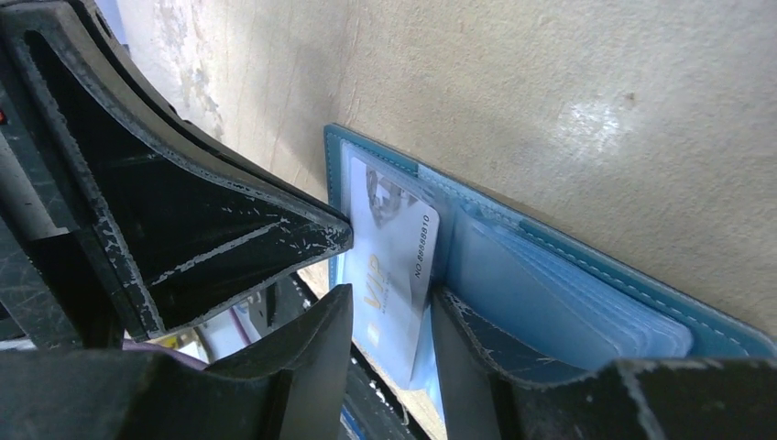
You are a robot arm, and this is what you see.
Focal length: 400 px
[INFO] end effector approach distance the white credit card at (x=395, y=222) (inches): 0.7
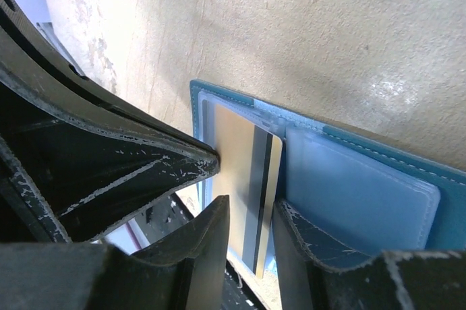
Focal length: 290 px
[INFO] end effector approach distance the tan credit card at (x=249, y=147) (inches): 0.7
